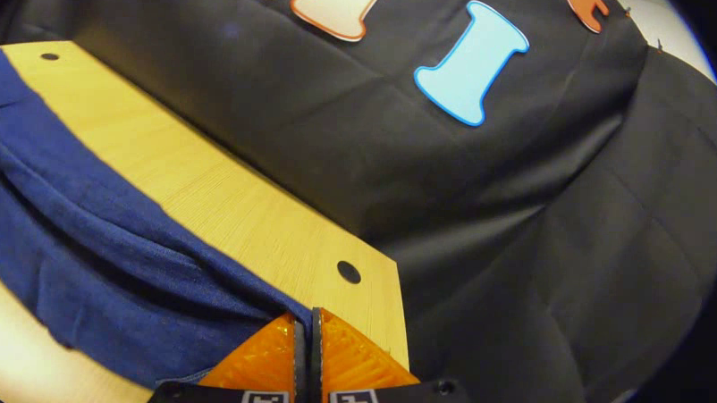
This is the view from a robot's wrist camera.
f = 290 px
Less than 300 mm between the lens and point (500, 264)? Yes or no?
No.
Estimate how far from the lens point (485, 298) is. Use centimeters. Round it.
About 71 cm.
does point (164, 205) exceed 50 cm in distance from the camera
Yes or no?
No.
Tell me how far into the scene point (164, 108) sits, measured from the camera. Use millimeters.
About 514 mm.
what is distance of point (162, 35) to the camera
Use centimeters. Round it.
About 38 cm.
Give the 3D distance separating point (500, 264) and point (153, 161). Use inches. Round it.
About 34 in.
